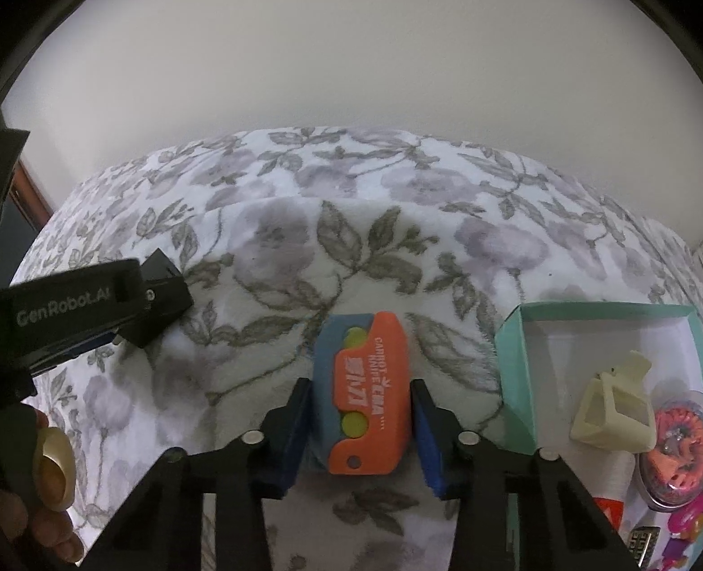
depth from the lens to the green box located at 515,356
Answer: It's roughly 4.2 inches from the lens.
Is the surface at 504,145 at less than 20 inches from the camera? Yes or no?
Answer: yes
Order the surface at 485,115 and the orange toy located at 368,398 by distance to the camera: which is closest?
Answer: the orange toy located at 368,398
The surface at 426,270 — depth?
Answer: Roughly 6.4 inches from the viewpoint.
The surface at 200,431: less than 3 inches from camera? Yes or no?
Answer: no
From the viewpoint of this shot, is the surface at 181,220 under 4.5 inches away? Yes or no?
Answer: no
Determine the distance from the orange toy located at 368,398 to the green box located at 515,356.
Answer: Looks like 2.7 inches.
